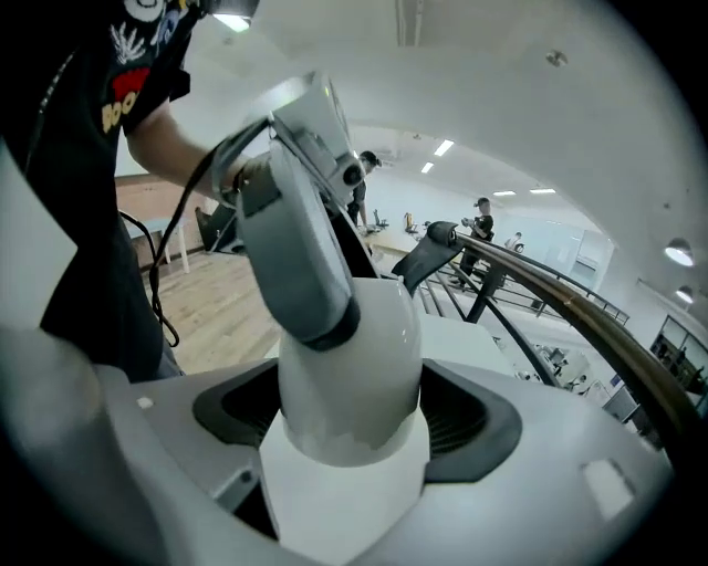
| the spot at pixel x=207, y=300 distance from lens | 150 centimeters |
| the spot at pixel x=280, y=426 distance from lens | 19 centimeters |
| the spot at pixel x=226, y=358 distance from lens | 102 centimeters |
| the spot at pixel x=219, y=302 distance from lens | 153 centimeters |
